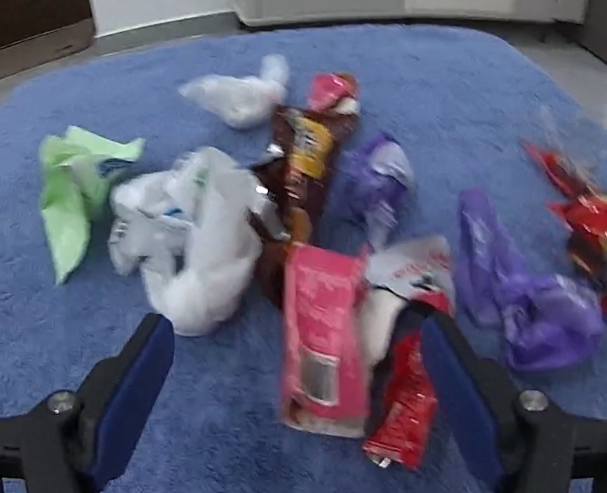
Seen from the camera, the spot at pixel (x=7, y=26) lies at a depth of 65.8 in.
Comparing the spot at pixel (x=501, y=344) and the spot at pixel (x=253, y=60), the smaller distance from the camera belongs to the spot at pixel (x=501, y=344).
From the viewpoint of this photo, the spot at pixel (x=223, y=211) is 6.9 in away.
